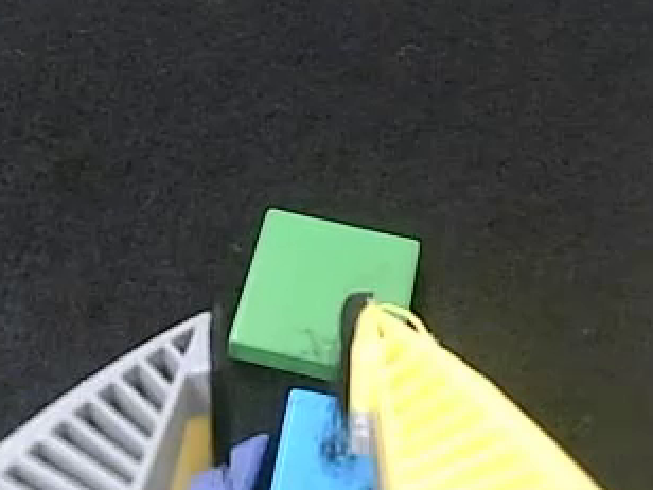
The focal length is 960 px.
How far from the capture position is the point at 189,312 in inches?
8.14

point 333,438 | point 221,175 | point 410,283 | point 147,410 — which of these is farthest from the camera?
point 221,175

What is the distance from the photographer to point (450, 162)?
236 mm

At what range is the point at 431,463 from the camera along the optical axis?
104 millimetres

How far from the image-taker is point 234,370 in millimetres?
200

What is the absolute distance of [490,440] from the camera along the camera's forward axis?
105mm

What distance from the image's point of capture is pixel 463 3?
26.6 centimetres

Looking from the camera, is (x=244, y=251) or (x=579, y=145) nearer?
(x=244, y=251)

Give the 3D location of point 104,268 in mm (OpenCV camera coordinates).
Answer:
(-49, 5, 210)

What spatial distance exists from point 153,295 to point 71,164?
4.1 centimetres

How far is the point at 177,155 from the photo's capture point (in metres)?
0.228

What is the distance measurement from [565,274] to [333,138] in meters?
0.063

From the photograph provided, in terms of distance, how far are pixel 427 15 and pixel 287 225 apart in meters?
0.086

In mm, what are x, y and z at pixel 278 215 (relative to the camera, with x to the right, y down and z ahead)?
(-10, -6, 211)

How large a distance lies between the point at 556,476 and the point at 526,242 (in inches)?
5.19

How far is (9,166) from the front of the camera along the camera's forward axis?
22.1 centimetres

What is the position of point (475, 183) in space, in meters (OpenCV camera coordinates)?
(0.036, -0.015, 0.234)

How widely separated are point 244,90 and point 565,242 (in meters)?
0.086

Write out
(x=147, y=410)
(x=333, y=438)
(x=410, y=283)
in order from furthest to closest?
(x=410, y=283), (x=333, y=438), (x=147, y=410)

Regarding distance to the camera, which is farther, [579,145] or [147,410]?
[579,145]

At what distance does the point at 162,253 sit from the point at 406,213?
0.058 m

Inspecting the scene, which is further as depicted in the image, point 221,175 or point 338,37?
point 338,37

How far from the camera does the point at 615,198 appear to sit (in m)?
0.235
